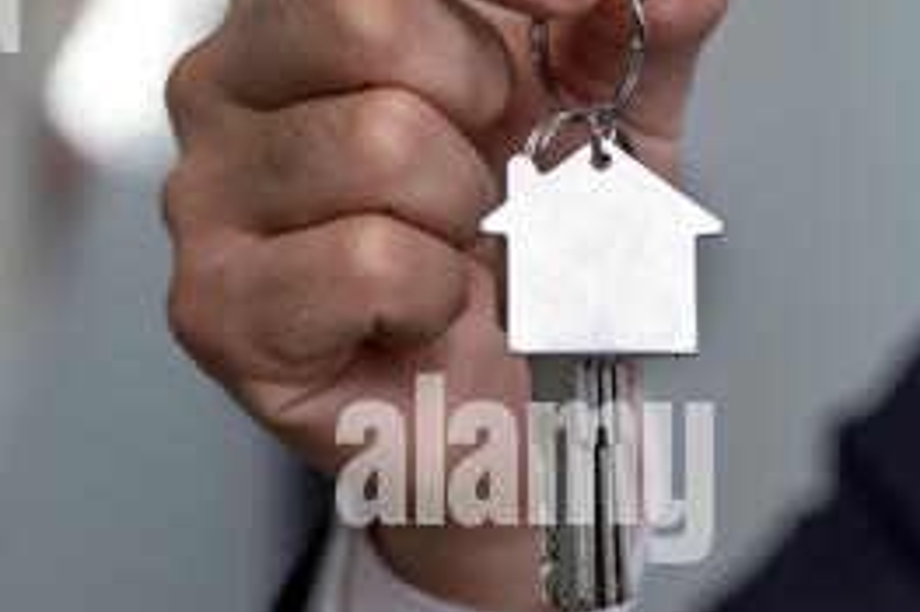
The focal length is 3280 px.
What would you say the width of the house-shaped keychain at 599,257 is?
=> 3.9 cm
